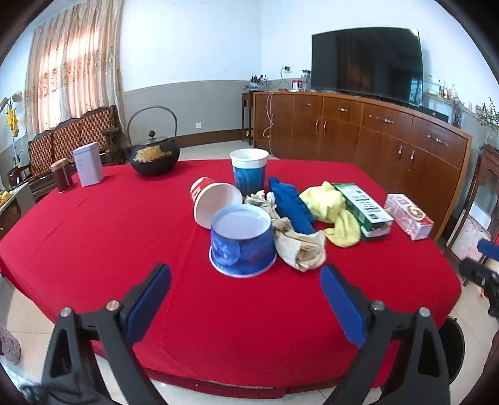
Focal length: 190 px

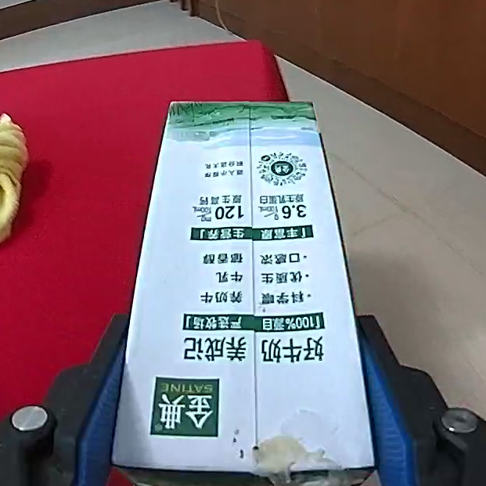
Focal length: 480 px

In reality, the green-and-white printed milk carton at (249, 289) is five centimetres wide.
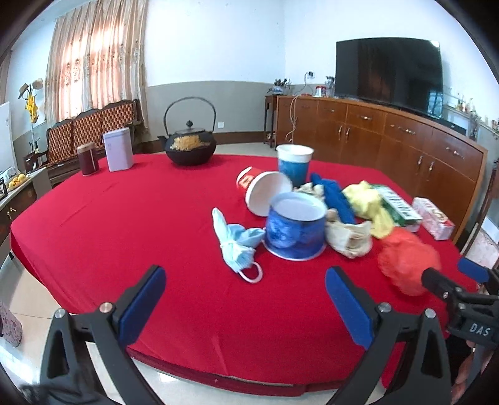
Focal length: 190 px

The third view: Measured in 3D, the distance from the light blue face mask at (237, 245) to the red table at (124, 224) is twenty centimetres.
